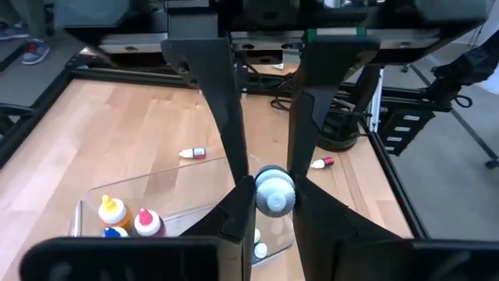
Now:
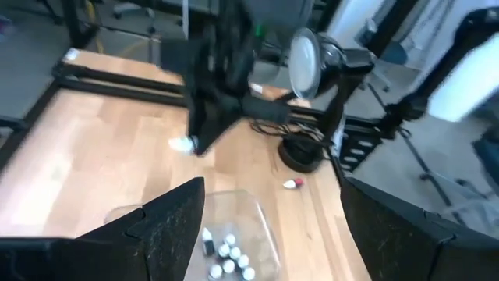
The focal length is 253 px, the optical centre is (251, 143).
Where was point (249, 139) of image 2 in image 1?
[269, 117]
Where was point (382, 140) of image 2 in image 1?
[434, 114]
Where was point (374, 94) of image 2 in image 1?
[417, 74]
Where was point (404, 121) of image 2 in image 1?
[463, 87]
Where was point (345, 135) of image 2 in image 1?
[384, 109]
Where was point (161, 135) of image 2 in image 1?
[171, 117]
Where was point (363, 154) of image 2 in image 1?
[411, 131]
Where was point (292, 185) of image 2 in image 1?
[321, 165]
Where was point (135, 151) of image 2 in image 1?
[142, 135]
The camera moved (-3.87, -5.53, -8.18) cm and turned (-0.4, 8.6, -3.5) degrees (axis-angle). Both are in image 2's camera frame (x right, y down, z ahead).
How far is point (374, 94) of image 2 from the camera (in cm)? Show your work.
In image 1: (417, 74)
Lens distortion: small
Without the rotation = (417, 74) rotated by (0.4, -8.6, 3.5) degrees = (371, 86)
Shift in y = 86 - 94 = -8 px, too small to triangulate
Estimated depth: about 304.0 cm
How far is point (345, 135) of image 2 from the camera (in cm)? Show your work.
In image 1: (384, 109)
Lens distortion: small
Without the rotation = (384, 109) rotated by (0.4, -8.6, 3.5) degrees = (341, 116)
Shift in y = 116 - 135 = -19 px
Pixels from centre = 116 - 143 = -27 px
Depth = (focal length * move down - pixels from centre * move ahead) / shift = (253 * (-5.53) - (-27) * (-8.18)) / (-19) = (-1399.09 - 220.86) / (-19) = -1619.95 / (-19) = 85.3 cm
